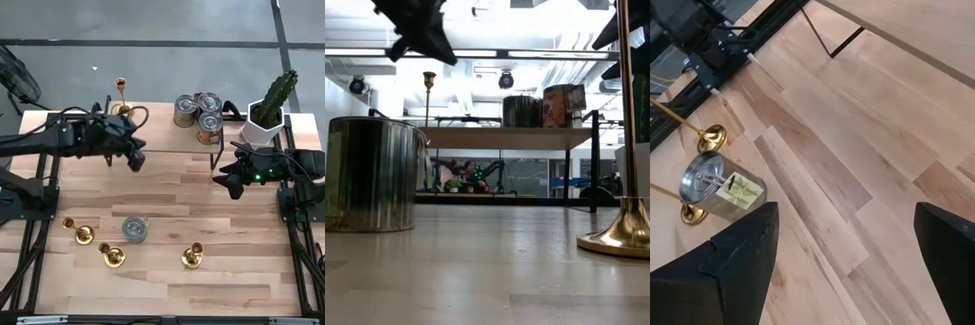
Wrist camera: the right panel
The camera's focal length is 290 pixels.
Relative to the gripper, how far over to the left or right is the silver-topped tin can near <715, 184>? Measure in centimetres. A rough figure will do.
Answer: Best guess: 15cm to the left.
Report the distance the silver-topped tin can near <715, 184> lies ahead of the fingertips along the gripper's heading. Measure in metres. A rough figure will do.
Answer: Estimated 0.23m.
